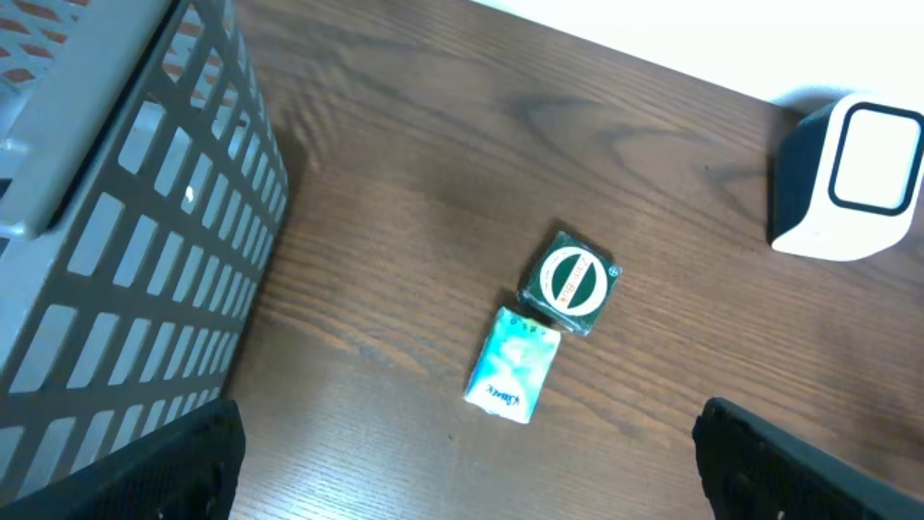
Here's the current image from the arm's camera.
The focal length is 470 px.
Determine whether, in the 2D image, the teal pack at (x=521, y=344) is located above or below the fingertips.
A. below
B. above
B
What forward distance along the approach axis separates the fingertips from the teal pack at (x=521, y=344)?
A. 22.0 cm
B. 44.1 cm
A
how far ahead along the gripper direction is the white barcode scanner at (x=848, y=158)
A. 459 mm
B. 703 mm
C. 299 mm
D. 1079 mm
C
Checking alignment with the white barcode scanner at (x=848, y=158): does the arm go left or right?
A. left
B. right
B
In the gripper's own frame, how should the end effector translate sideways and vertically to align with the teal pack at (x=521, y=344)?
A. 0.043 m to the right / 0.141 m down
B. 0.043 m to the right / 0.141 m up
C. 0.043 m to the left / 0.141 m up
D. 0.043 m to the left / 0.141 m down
A
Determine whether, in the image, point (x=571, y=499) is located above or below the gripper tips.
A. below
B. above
A
